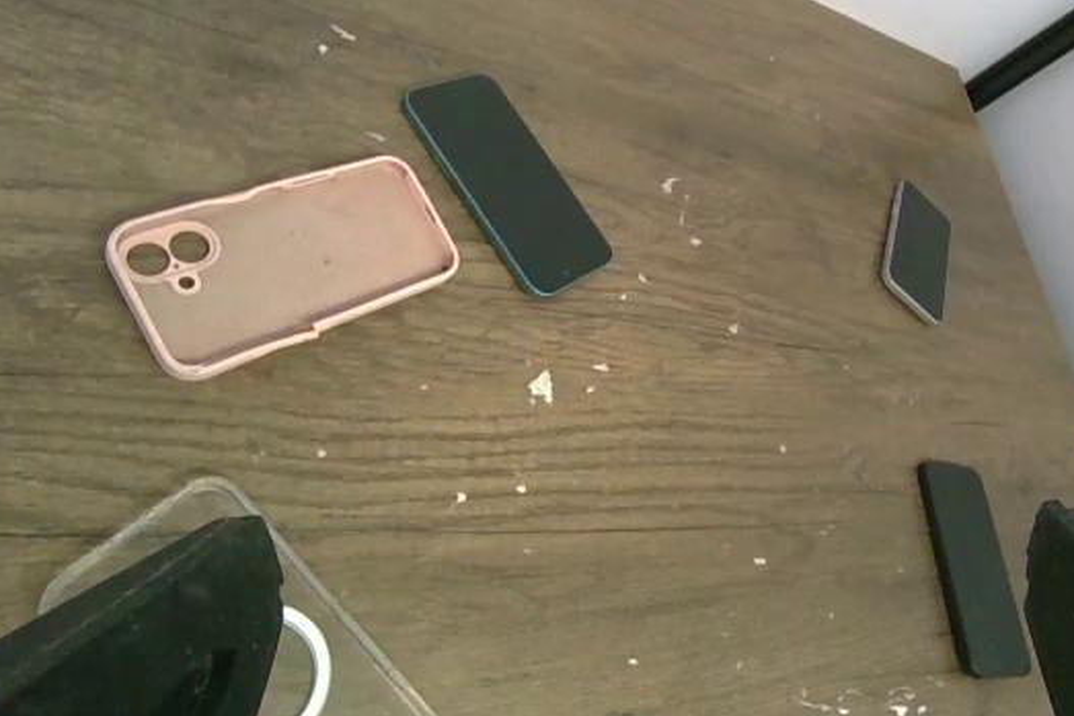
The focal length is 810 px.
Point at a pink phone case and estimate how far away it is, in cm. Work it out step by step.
Position in the image: (231, 280)
Opposite edges: (132, 312), (431, 202)
Span in the image = sqrt((431 - 132)^2 + (312 - 202)^2) = 319 px
True span ≈ 15.3 cm
Distance from the camera = focal length * true span / span in the image = 810 * 15.3 / 319 = 38.8 cm
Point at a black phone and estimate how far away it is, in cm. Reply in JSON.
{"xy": [914, 271], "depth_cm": 69.9}
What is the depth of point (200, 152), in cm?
38.5
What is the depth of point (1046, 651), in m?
0.091
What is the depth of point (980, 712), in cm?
52.5
